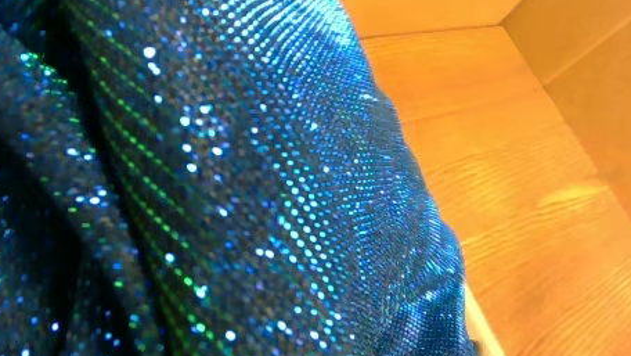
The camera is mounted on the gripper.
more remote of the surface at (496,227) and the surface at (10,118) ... surface at (496,227)
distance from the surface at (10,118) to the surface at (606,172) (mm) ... 1089
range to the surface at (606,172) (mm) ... 945
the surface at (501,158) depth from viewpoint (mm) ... 816
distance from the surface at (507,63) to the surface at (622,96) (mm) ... 218
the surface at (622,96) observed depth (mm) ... 893
